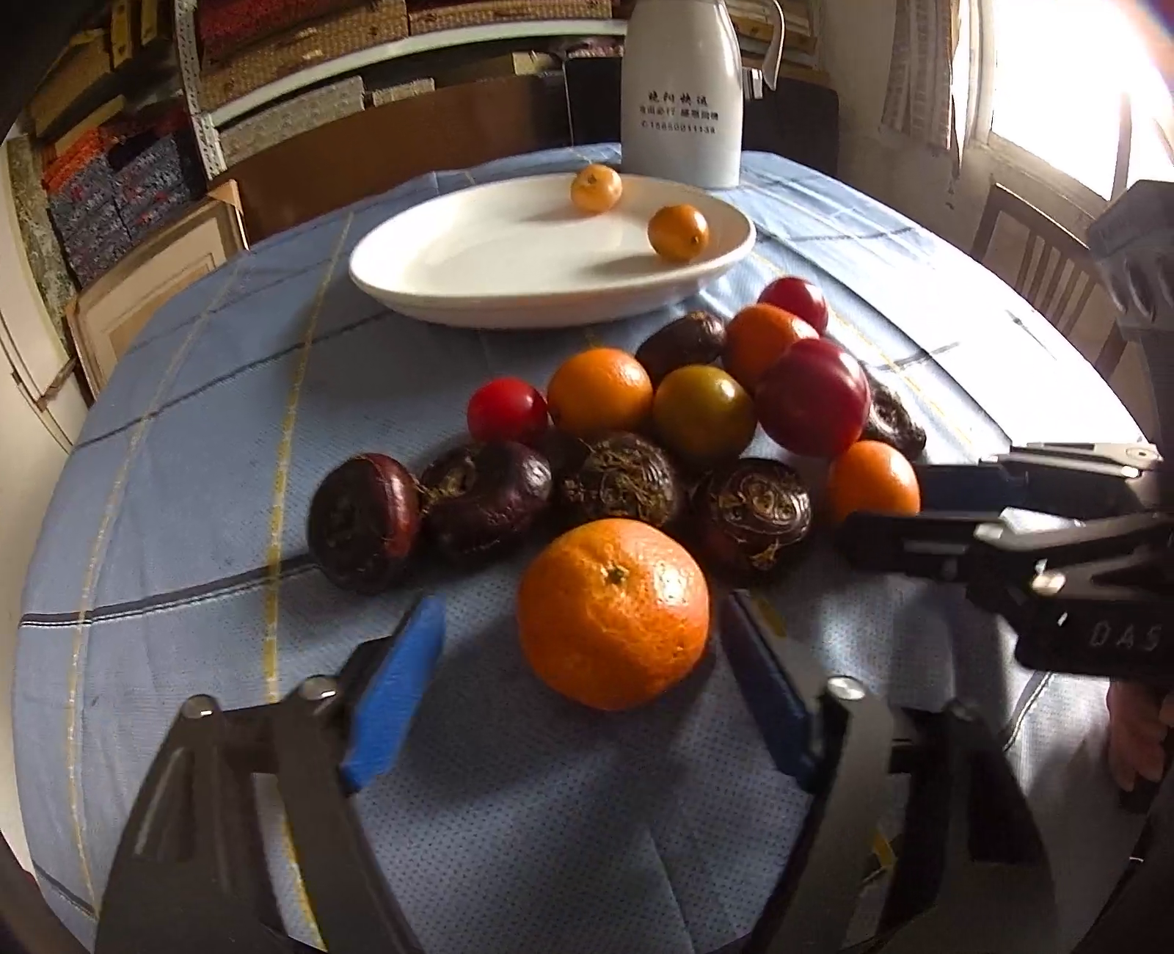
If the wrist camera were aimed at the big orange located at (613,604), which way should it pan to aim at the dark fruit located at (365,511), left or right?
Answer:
left
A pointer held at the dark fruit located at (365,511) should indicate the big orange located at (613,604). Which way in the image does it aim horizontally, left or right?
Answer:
right
